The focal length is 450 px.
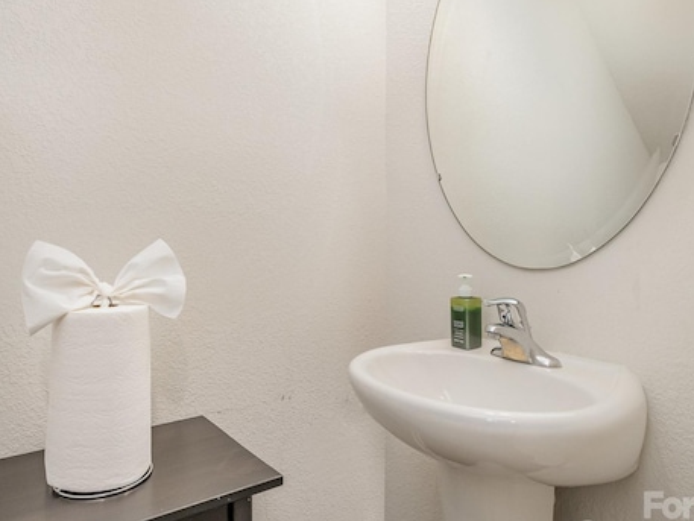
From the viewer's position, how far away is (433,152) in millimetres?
1179

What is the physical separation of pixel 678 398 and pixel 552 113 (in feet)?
1.91

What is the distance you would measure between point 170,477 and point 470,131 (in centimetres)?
96

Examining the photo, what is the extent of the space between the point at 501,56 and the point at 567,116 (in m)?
0.21

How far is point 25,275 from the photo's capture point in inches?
24.3

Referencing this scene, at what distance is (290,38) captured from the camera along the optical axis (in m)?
1.11

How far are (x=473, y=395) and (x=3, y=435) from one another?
89cm

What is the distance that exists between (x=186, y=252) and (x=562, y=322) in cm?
80

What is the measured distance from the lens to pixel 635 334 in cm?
87

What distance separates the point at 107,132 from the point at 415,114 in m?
0.77

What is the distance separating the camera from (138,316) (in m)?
0.67

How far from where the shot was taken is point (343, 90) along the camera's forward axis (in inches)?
48.1

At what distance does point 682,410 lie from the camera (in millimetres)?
813

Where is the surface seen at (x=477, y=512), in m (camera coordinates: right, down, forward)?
(0.24, 0.46, 0.86)

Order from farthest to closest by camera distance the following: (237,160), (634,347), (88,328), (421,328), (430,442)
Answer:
1. (421,328)
2. (237,160)
3. (634,347)
4. (430,442)
5. (88,328)

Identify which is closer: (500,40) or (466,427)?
(466,427)

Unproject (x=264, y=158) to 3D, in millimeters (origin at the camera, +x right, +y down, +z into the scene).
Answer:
(-199, -244, 1076)

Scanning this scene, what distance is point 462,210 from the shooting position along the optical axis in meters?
1.12

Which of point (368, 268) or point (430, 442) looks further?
point (368, 268)

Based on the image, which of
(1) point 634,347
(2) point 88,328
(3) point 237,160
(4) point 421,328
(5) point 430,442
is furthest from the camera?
(4) point 421,328

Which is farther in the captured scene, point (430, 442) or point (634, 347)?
point (634, 347)

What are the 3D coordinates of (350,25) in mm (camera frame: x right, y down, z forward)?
(5, -636, 1229)

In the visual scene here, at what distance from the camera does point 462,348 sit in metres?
1.04
